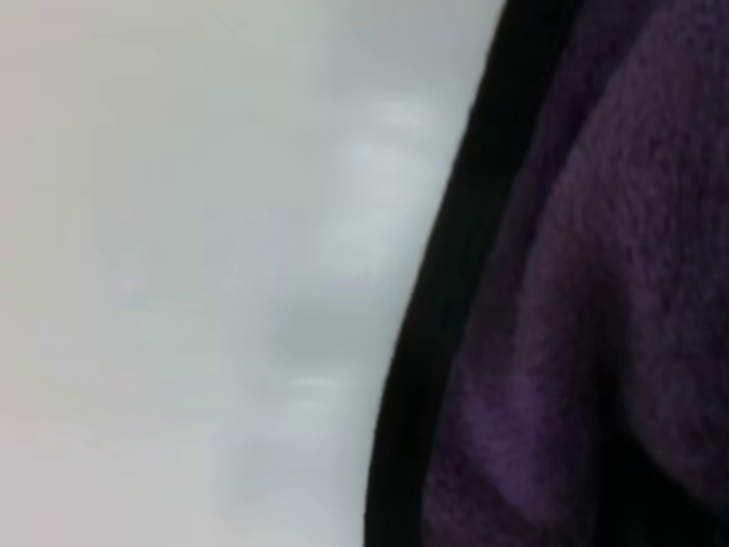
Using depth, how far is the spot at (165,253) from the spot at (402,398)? 0.044 meters
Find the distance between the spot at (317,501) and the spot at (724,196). 0.081 meters
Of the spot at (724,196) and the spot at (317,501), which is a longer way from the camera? The spot at (317,501)
